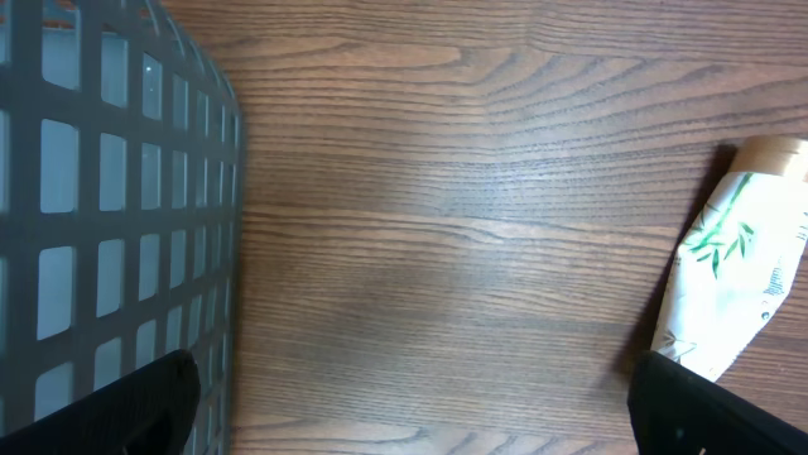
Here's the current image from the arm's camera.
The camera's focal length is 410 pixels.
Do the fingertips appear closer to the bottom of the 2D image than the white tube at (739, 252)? Yes.
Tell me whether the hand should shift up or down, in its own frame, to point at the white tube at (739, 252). Down.
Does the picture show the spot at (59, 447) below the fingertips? Yes.
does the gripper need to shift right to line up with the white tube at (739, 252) Yes
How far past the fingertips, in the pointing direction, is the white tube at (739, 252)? About 0.163 m.
